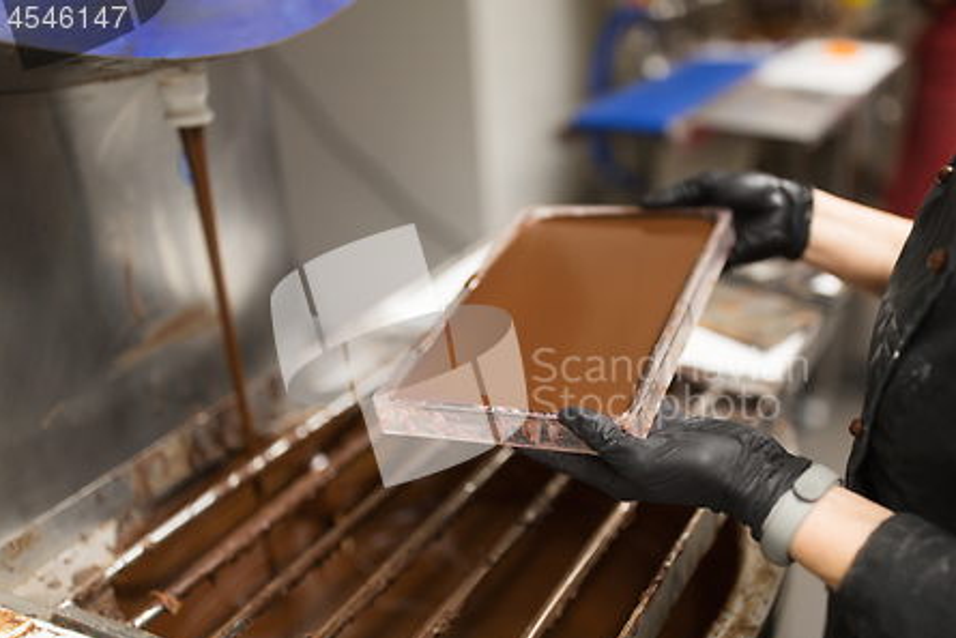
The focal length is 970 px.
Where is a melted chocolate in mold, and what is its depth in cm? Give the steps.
Position in the image: (589, 301)
Edges: (402, 385), (705, 218)
Span in the image = √((705 - 402)² + (385 - 218)²) = 346 px
Actual span ≈ 25.7 cm
Distance from the camera = focal length × actual span / span in the image = 970 × 25.7 / 346 = 72.0 cm
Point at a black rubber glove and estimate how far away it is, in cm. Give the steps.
Position in the image: (682, 465)
Edges: (527, 450), (793, 480)
Span in the image = √((793 - 527)² + (480 - 450)²) = 268 px
Actual span ≈ 16.8 cm
Distance from the camera = focal length × actual span / span in the image = 970 × 16.8 / 268 = 60.8 cm
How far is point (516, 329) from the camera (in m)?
0.689
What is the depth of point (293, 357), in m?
0.898
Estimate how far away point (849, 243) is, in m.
0.791
